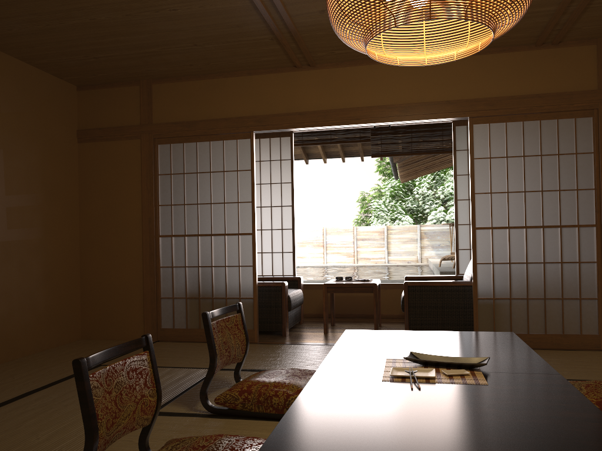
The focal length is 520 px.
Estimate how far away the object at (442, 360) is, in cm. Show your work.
Endpoints: (404, 358), (487, 363)
True size ≈ 36.5 cm
Apparent size = √((487 - 404)² + (363 - 358)²) = 83 px
Depth = focal length × true size / apparent size = 520 × 36.5 / 83 = 228.7 cm
